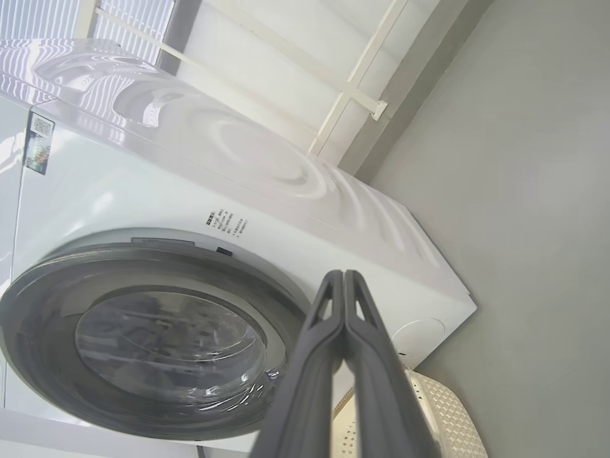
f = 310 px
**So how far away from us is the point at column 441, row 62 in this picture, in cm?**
106.4 centimeters.

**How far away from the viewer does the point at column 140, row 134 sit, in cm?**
42.0 centimeters.

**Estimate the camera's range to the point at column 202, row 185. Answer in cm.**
39.9 centimeters.

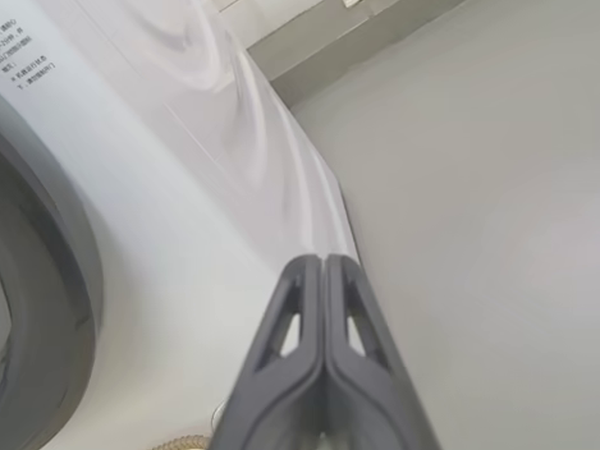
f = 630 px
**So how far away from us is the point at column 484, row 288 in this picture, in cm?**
69.7 centimeters.

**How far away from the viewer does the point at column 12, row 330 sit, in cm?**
46.7 centimeters.

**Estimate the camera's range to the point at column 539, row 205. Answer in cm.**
73.6 centimeters.

